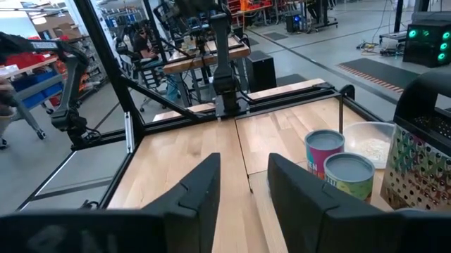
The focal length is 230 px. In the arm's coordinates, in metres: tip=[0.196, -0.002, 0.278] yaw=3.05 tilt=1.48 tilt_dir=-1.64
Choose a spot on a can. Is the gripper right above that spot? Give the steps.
Can: pixel (349, 169)
Spot straight below the gripper: below the image
Offset right in the image ~ 0.133 m
Offset up in the image ~ 0.174 m
Image right, in the arm's axes = (cos(yaw), sin(yaw)) = (cos(3.05), sin(3.05)) = (-0.996, 0.091)
Image up, in the arm's axes = (-sin(yaw), cos(yaw)) = (-0.091, -0.996)
Move = offset right * image right + offset up * image up = 0.133 * (-0.996, 0.091) + 0.174 * (-0.091, -0.996) = (-0.148, -0.161) m
Goal = tip + move = (0.196, -0.002) + (-0.148, -0.161) = (0.048, -0.163) m
Distance to move = sqrt((-0.148)**2 + (-0.161)**2) = 0.219 m
Lined up (within 0.02 m)? 0.219 >= 0.02, so no
